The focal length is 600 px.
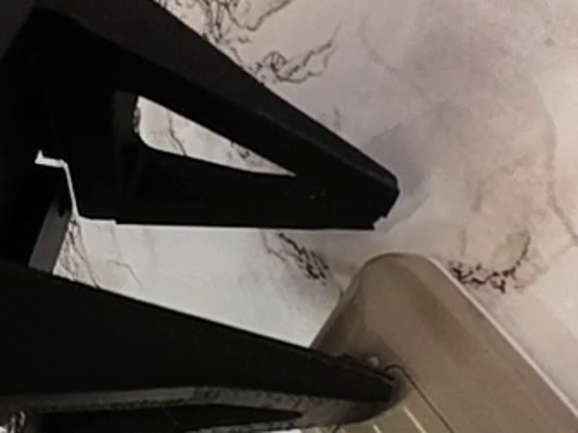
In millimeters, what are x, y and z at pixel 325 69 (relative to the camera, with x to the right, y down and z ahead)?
(10, -39, 156)

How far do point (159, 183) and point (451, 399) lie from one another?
82mm

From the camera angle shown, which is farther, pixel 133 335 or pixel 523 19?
pixel 523 19

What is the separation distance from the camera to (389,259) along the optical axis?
11.7cm

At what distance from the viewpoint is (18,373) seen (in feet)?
0.218

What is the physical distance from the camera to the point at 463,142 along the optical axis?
0.407 ft

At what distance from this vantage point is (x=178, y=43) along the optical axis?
106 millimetres

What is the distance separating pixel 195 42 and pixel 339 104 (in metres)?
0.053

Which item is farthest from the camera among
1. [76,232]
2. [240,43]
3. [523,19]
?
[76,232]

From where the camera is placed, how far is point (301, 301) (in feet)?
0.510

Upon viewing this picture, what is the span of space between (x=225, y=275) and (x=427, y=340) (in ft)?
0.288

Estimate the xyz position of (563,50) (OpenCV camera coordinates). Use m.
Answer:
(0.055, -0.033, 0.108)

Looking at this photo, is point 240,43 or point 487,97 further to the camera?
point 240,43

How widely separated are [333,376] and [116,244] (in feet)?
0.528

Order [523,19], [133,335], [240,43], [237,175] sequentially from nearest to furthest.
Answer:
1. [133,335]
2. [523,19]
3. [237,175]
4. [240,43]

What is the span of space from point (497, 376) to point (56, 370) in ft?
0.235

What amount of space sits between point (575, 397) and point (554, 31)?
0.070 metres

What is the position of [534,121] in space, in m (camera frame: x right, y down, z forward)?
(0.049, -0.019, 0.112)

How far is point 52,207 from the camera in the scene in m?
0.130

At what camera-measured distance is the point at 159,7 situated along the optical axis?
107mm

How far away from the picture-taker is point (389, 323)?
0.109m

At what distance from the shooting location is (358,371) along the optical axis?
95 millimetres

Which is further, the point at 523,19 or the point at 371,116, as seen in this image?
the point at 371,116
